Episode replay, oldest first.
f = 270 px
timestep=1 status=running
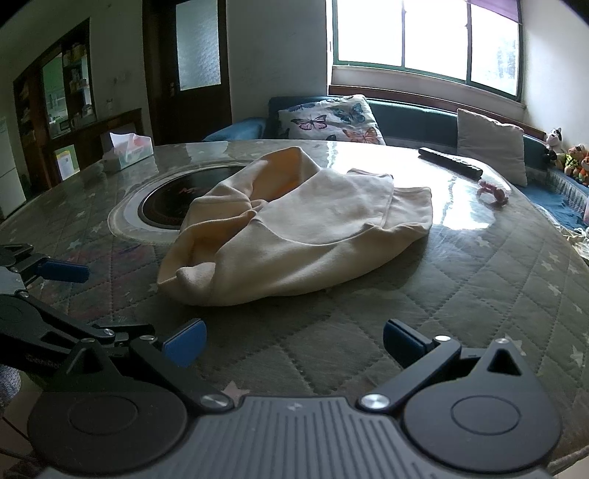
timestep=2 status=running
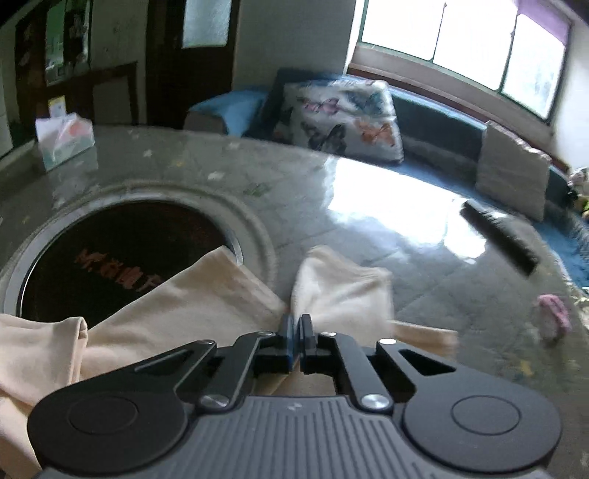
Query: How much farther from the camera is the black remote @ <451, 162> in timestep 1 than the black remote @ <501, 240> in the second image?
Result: 181 millimeters
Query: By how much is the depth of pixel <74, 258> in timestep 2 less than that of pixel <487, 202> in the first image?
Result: 162 millimeters
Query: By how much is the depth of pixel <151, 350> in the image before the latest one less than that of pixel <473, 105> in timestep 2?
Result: 1674 millimeters
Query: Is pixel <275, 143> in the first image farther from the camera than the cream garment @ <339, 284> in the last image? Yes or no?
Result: yes
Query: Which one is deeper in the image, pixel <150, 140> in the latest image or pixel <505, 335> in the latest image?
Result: pixel <150, 140> in the latest image
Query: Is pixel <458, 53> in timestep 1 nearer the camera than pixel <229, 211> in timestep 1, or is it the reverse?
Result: pixel <229, 211> in timestep 1
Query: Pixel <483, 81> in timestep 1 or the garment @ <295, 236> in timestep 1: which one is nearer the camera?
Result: the garment @ <295, 236> in timestep 1
